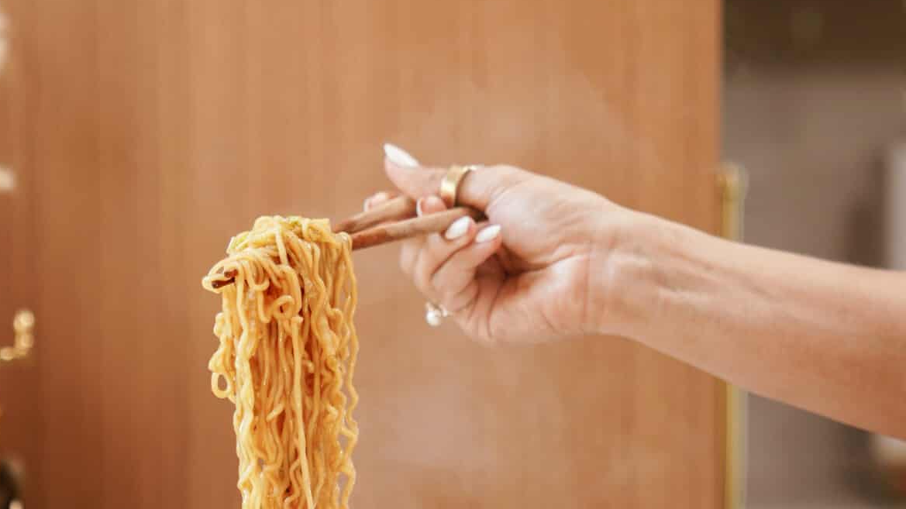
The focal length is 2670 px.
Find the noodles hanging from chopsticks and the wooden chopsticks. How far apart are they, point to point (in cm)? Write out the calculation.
Noodles hanging from chopsticks: pixel (291, 435), depth ≈ 129.5 cm
Wooden chopsticks: pixel (391, 226), depth ≈ 136.1 cm
Gap in the image plane ≈ 11.7 cm
Depth gap = 136.1 − 129.5 = 6.6 cm
Distance = √(gap in the image plane² + depth gap²) = √(11.7² + 6.6²) = 13.4 cm
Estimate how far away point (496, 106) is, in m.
1.739
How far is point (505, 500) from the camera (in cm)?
175.7
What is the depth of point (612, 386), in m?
1.746
